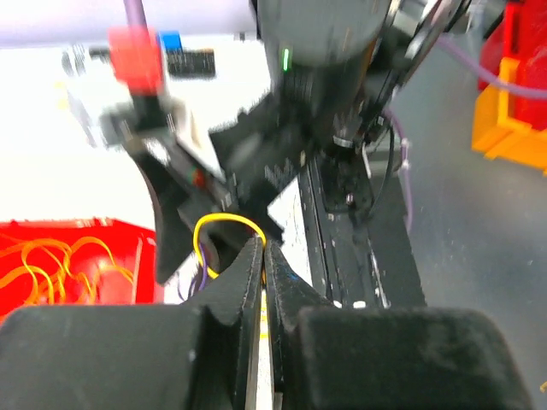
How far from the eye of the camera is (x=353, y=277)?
43.2 cm

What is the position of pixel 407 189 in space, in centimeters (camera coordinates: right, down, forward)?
(20.2, -2.7, 48.1)

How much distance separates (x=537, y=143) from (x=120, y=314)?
572mm

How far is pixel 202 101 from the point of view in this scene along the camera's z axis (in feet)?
1.719

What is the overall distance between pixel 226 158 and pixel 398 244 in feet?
1.073

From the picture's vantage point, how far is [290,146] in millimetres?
208

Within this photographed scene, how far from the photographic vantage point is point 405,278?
431 millimetres

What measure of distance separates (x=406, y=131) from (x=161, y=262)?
42.8cm

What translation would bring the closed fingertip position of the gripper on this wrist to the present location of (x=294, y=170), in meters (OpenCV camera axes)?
(0.019, -0.042, 0.068)

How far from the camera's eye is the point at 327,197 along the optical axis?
465mm

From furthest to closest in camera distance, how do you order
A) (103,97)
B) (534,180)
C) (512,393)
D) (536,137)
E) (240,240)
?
(534,180) > (536,137) > (240,240) > (103,97) > (512,393)

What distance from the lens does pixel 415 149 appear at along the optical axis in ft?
1.667

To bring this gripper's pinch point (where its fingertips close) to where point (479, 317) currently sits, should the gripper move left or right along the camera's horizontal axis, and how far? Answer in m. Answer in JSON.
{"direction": "right", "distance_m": 0.023}

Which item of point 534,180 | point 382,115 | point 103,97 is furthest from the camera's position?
point 534,180

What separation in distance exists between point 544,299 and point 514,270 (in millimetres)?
47

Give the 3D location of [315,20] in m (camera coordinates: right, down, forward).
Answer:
(0.020, -0.079, 0.139)

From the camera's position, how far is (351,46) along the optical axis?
13.8cm

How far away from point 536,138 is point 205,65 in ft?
1.576

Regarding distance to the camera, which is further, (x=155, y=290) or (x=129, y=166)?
(x=129, y=166)

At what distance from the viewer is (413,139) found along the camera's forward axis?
51.5 cm

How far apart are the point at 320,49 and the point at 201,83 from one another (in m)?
0.440

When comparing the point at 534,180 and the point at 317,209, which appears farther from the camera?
the point at 534,180

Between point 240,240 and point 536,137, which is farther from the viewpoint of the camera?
point 536,137

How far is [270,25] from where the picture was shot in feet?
0.465

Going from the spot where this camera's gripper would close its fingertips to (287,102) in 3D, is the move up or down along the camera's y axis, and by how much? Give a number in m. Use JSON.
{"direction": "up", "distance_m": 0.078}

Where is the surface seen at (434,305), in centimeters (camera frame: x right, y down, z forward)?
(21.2, 12.3, 42.0)

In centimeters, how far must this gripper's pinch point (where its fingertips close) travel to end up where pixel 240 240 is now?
4.0
